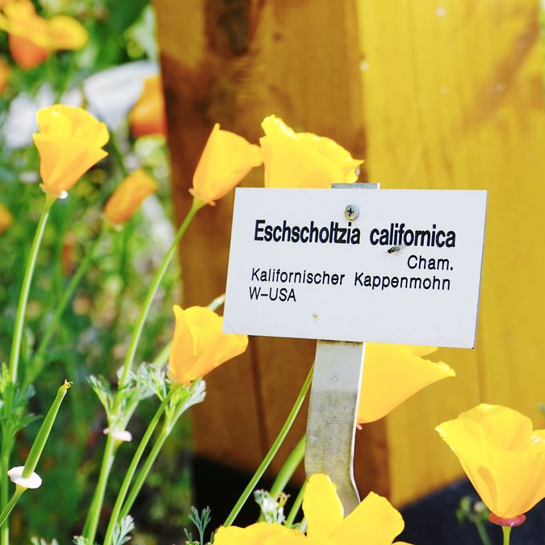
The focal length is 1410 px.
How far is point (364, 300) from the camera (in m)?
0.546
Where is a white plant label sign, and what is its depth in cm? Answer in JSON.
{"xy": [358, 266], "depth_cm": 55.4}
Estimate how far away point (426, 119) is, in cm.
75.2
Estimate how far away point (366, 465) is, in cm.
75.2
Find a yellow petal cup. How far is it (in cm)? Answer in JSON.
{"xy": [511, 459], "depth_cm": 50.5}
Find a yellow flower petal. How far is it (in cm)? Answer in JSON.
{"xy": [303, 158], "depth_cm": 56.8}
